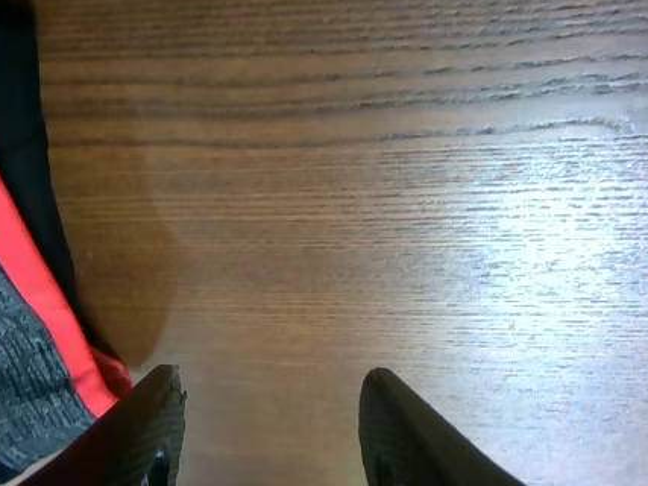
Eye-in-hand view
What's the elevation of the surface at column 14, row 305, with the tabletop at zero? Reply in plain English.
Its height is 0.016m.
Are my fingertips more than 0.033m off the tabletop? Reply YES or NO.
YES.
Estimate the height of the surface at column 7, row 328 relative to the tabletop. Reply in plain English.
Its height is 0.018m.
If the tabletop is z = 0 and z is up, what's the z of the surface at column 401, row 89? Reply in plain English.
It's 0.000m up.
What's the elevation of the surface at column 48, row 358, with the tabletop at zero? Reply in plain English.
Its height is 0.018m.
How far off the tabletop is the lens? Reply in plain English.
It's 0.137m up.
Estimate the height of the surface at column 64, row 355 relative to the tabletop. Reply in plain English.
Its height is 0.016m.
